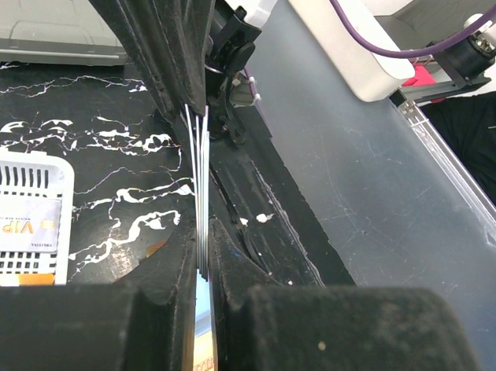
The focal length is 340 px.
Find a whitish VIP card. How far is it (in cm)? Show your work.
Location: (10, 223)
Endpoints: (6, 251), (9, 195)
Size in pixels = sqrt((9 - 6)^2 + (251 - 195)^2) = 56 px
True size: about 5.7 cm
Depth = focal length * true size / size in pixels = 340 * 5.7 / 56 = 34.6 cm
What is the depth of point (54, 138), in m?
0.402
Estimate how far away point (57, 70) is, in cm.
45.0
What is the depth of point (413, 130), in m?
0.722
